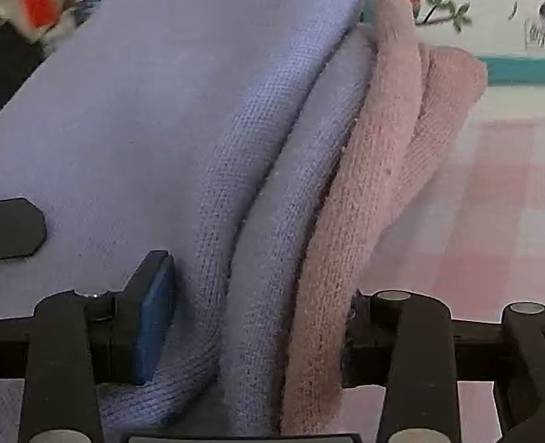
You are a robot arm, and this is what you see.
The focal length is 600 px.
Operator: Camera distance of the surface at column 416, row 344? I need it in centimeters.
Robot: 8 cm
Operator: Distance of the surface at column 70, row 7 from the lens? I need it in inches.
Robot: 20 in
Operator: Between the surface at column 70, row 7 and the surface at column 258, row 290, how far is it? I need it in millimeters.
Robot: 492 mm
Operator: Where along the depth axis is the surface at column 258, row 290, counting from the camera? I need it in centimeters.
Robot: 11 cm
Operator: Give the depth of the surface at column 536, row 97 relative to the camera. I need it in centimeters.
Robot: 27 cm
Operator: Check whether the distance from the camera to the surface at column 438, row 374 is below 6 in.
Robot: yes
